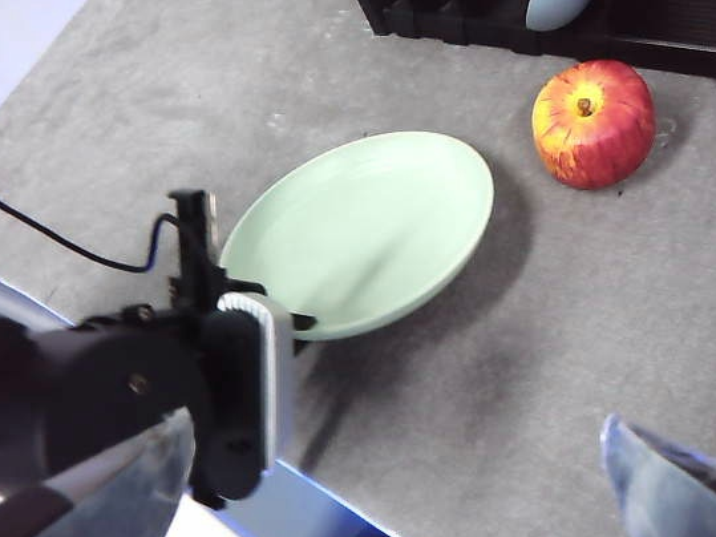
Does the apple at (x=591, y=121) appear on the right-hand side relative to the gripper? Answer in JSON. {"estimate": true}
